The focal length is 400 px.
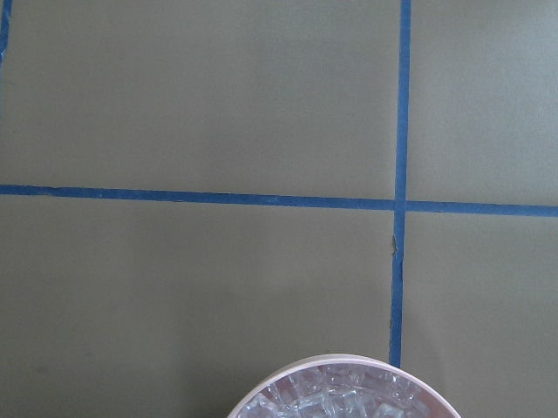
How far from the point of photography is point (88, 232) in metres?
0.393

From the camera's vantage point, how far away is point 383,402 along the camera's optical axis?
1.054ft

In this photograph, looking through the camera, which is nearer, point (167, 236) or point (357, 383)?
point (357, 383)

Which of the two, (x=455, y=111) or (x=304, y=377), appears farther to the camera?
(x=455, y=111)

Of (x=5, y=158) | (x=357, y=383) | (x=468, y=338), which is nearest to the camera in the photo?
(x=357, y=383)

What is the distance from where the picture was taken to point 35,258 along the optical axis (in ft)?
1.291

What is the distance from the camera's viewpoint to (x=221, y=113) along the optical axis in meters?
0.395

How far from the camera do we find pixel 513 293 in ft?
1.229

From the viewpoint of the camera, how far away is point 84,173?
0.396 m

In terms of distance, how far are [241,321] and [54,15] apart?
361 mm

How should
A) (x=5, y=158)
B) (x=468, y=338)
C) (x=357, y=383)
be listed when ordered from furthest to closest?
1. (x=5, y=158)
2. (x=468, y=338)
3. (x=357, y=383)

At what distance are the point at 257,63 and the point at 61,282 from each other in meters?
0.287

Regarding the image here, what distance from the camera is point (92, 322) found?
1.272 ft

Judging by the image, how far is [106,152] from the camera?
15.62 inches

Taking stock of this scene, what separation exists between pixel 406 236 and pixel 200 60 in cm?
26.4

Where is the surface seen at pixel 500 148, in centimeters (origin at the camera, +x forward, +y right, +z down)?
(38.2, 21.0, -5.6)

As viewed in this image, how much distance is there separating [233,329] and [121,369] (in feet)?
0.373

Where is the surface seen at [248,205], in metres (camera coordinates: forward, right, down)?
(0.389, -0.031, -0.002)

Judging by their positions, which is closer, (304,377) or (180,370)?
(304,377)

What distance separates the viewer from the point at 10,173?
0.399 meters

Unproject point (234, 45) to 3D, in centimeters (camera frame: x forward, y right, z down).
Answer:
(39.8, -4.5, -16.0)

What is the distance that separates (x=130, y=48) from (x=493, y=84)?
35.7 centimetres

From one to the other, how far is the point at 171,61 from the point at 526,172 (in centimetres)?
35.9
